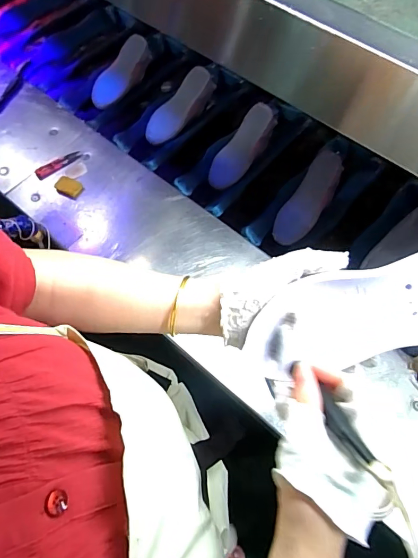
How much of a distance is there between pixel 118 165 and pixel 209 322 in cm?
58.9

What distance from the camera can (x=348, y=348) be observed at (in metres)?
0.348

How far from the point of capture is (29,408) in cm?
22.5

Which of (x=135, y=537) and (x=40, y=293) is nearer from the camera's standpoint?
(x=135, y=537)

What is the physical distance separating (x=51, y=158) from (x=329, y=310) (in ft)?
2.426

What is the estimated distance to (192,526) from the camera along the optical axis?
0.268 metres

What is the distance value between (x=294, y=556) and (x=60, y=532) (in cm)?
13.9

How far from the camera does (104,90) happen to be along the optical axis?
97.4cm

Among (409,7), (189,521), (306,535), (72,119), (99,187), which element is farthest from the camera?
(72,119)

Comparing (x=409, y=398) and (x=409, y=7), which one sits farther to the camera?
(x=409, y=398)

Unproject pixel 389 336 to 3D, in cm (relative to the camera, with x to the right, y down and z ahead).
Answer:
(15.4, 4.9, 34.1)

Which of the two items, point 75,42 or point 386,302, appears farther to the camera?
point 75,42

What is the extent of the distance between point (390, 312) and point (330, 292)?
52 mm

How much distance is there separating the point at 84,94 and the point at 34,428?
0.986 metres

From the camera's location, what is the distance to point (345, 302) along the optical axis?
350 mm

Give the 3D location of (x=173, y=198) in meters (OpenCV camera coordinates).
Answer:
(-0.072, -0.163, 0.807)

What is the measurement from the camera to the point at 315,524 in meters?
0.240

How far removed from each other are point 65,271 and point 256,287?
0.576ft

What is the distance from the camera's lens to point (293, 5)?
0.373 m

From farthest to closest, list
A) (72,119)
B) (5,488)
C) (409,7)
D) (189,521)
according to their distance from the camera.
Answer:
(72,119)
(409,7)
(189,521)
(5,488)

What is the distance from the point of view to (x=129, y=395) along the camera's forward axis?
28.0 cm

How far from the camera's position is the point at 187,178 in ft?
2.926

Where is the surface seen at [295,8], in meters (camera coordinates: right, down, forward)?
(0.081, -0.252, 0.371)
